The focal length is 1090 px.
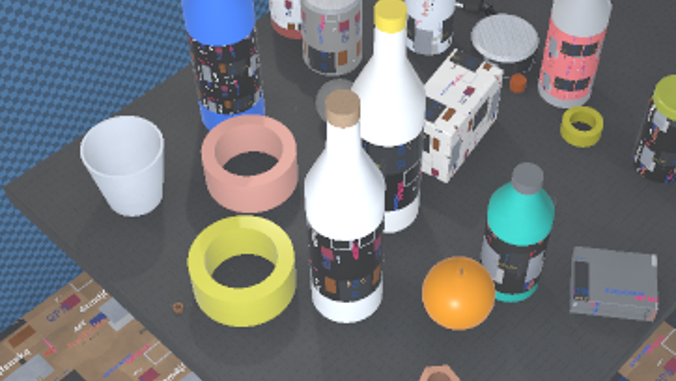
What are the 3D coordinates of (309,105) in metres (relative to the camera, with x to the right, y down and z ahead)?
(-0.034, -0.104, 1.337)

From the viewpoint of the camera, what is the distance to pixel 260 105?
1299 mm

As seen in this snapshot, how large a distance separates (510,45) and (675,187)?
10.66 inches

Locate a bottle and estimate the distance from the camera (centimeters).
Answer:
(518, 234), 106.0 centimeters

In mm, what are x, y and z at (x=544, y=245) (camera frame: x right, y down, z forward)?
(210, 56, 1093)

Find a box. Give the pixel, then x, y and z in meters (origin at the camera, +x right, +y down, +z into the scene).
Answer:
(458,111), at (0.135, -0.089, 1.214)

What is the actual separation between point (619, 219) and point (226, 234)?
1.451ft

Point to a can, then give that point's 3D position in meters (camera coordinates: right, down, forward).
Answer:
[331,23], at (-0.007, -0.197, 1.292)

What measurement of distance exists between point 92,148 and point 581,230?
0.55 metres

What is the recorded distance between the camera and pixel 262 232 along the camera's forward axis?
1.16 m

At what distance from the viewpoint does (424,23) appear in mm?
1338

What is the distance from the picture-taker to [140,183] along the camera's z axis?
118.5 centimetres

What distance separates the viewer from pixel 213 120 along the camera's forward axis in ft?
4.24

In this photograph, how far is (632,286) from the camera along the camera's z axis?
3.723ft

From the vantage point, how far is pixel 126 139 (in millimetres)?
1235

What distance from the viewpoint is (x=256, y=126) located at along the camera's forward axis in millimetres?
1257
